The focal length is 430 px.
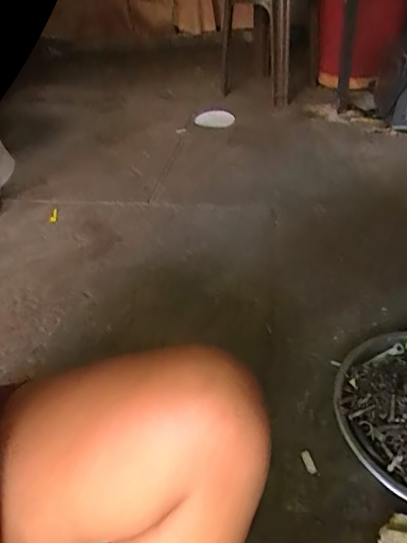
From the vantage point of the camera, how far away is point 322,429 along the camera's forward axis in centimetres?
72.0

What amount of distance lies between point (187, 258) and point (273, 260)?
259 mm

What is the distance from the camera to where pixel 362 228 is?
1.16 meters

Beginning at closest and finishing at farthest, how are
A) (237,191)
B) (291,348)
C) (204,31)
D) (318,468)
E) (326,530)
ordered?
1. (326,530)
2. (318,468)
3. (291,348)
4. (237,191)
5. (204,31)

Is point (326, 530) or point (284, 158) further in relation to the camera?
point (284, 158)

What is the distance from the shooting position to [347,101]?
5.483 feet

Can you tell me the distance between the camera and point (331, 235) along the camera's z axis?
118.7 centimetres

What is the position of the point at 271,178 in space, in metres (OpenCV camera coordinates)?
(0.208, -0.286, 1.327)

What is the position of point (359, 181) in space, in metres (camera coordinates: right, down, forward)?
(0.426, -0.246, 1.180)

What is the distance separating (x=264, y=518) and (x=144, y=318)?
0.44 meters

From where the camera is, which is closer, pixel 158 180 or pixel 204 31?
pixel 158 180

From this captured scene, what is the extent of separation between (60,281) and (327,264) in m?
0.69

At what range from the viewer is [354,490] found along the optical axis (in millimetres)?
627

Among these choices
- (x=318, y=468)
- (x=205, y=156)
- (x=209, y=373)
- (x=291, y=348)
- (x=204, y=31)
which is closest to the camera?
(x=209, y=373)

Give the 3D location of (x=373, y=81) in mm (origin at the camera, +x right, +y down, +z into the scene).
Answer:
(562, -629, 1430)

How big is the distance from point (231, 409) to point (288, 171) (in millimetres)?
1066

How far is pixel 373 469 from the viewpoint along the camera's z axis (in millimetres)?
575

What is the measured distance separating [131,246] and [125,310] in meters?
0.24

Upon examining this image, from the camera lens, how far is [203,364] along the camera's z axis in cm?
32.2

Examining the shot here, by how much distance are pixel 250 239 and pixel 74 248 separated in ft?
1.58

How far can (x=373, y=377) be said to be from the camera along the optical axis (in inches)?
25.50

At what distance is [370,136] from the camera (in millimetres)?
1386

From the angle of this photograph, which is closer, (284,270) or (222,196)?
(284,270)
